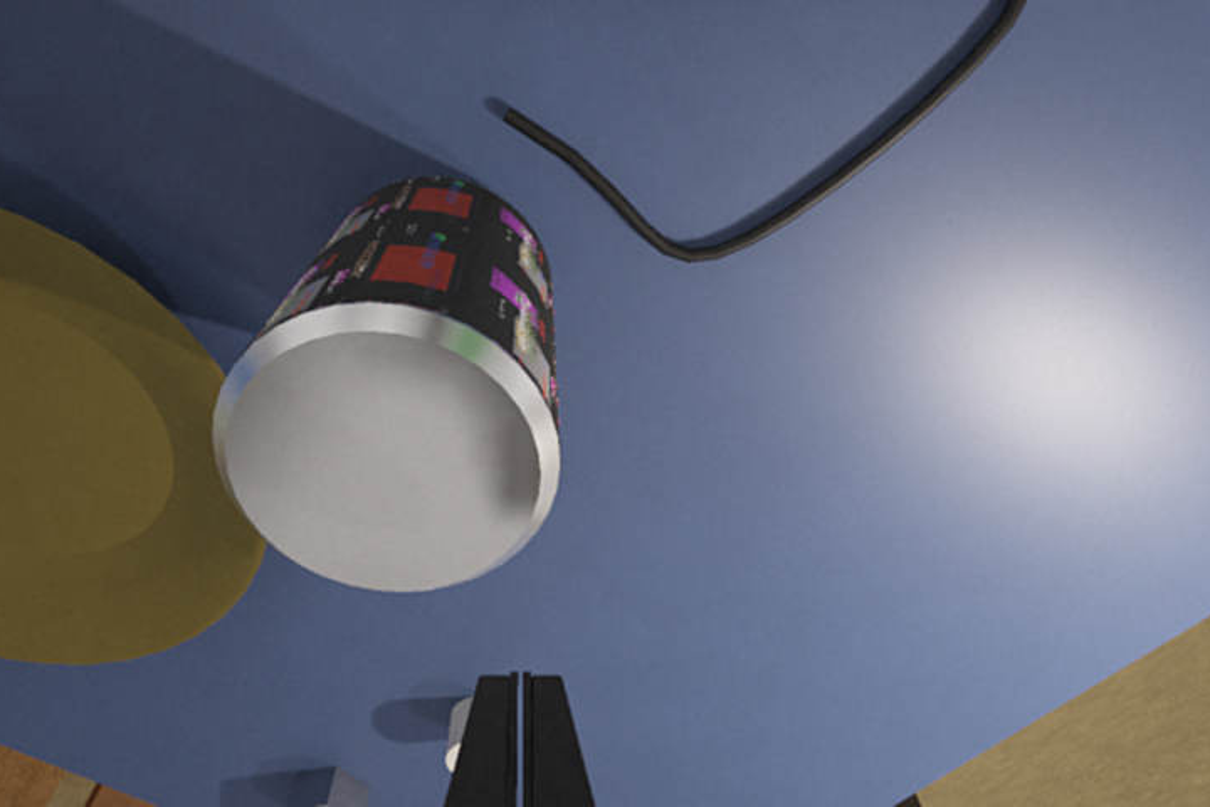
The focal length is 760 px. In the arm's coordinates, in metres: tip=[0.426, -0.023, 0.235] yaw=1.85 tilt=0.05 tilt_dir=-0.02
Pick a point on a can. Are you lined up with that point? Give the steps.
Can: pixel (402, 395)
Where the gripper would land: (528, 364)
Gap right in the picture: about -0.025 m
Gap up in the picture: about 0.049 m (as if seen from straight overhead; perspective puts the point's pixel below the landing spot)
Picture right, in the arm's axes = (cos(yaw), sin(yaw)) = (cos(1.85), sin(1.85)) = (-0.276, 0.961)
Picture up, in the arm's axes = (-sin(yaw), cos(yaw)) = (-0.961, -0.276)
Move = gap right * picture right + gap up * picture up = -0.025 * (-0.276, 0.961) + 0.049 * (-0.961, -0.276) = (-0.040, -0.038) m
New position = tip + move = (0.426, -0.023) + (-0.040, -0.038) = (0.386, -0.061) m
Distance to move = sqrt((-0.040)^2 + (-0.038)^2) = 0.055 m
Lined up (within 0.02 m)? 0.055 >= 0.02, so no
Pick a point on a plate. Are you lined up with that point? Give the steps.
Plate: pixel (12, 437)
Where the gripper would land: (528, 364)
Gap right in the picture: about -0.192 m
Gap up in the picture: about -0.031 m
Picture right, in the arm's axes = (cos(yaw), sin(yaw)) = (cos(1.85), sin(1.85)) = (-0.276, 0.961)
Picture up, in the arm's axes = (-sin(yaw), cos(yaw)) = (-0.961, -0.276)
Move = gap right * picture right + gap up * picture up = -0.192 * (-0.276, 0.961) + (-0.031) * (-0.961, -0.276) = (0.083, -0.176) m
New position = tip + move = (0.426, -0.023) + (0.083, -0.176) = (0.509, -0.199) m
Distance to move = sqrt(0.083^2 + (-0.176)^2) = 0.195 m
Lined up (within 0.02 m)? 0.195 >= 0.02, so no
